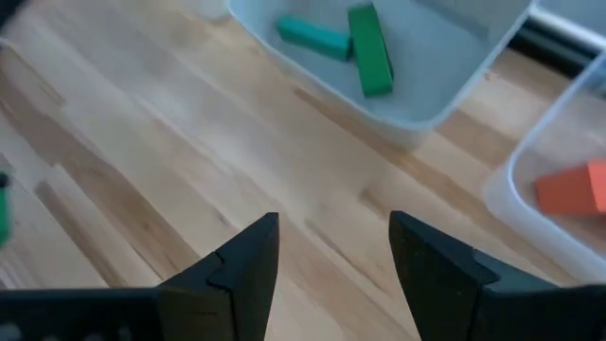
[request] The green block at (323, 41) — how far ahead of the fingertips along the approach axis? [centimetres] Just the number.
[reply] 20.7
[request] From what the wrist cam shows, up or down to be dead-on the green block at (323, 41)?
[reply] up
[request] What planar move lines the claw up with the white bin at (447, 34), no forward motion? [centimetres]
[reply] right: 11.4; up: 7.5
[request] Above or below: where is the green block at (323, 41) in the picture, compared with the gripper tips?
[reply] above
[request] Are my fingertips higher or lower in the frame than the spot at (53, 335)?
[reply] higher
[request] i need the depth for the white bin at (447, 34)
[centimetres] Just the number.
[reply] 27.6
